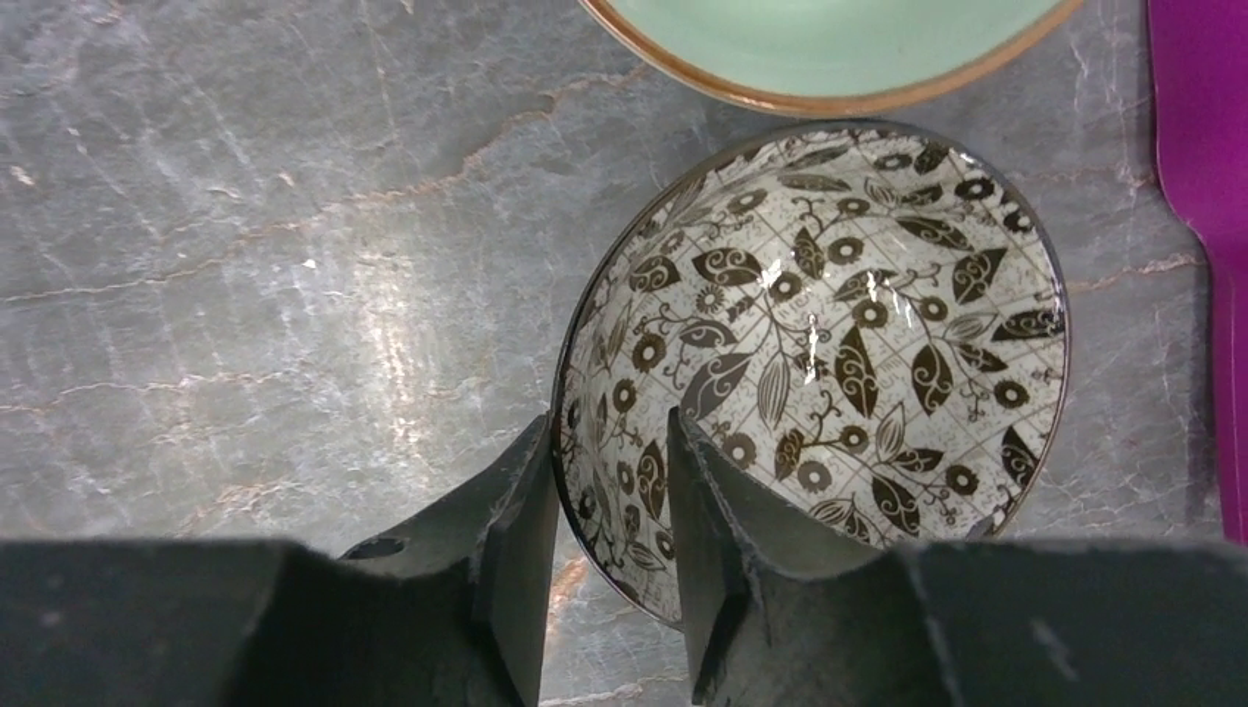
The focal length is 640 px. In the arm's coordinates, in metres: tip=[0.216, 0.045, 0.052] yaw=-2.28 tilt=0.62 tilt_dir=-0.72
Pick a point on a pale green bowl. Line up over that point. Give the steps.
Pale green bowl: pixel (795, 58)
Spot straight below the gripper: (614, 422)
Error right in the picture ≈ 0.033 m
Error up in the picture ≈ 0.077 m
Picture right, in the arm's axes = (cos(yaw), sin(yaw)) = (cos(-2.28), sin(-2.28)) = (-0.651, -0.759)
Picture up, in the arm's axes = (-sin(yaw), cos(yaw)) = (0.759, -0.651)
Move = error right * picture right + error up * picture up = 0.033 * (-0.651, -0.759) + 0.077 * (0.759, -0.651) = (0.037, -0.075) m
New position = tip + move = (0.216, 0.045) + (0.037, -0.075) = (0.253, -0.030) m
Distance to move = sqrt(0.037^2 + (-0.075)^2) = 0.084 m
Lined up before the move (within 0.02 m)? 0.084 >= 0.02, so no
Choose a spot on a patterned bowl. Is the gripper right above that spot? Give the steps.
Patterned bowl: pixel (824, 298)
Spot straight below the gripper: (614, 422)
Error right in the picture ≈ 0.055 m
Error up in the picture ≈ 0.026 m
Picture right, in the arm's axes = (cos(yaw), sin(yaw)) = (cos(-2.28), sin(-2.28)) = (-0.651, -0.759)
Picture up, in the arm's axes = (-sin(yaw), cos(yaw)) = (0.759, -0.651)
Move = error right * picture right + error up * picture up = 0.055 * (-0.651, -0.759) + 0.026 * (0.759, -0.651) = (-0.016, -0.059) m
New position = tip + move = (0.216, 0.045) + (-0.016, -0.059) = (0.200, -0.014) m
Distance to move = sqrt((-0.016)^2 + (-0.059)^2) = 0.061 m
Lined up (within 0.02 m)? 0.061 >= 0.02, so no
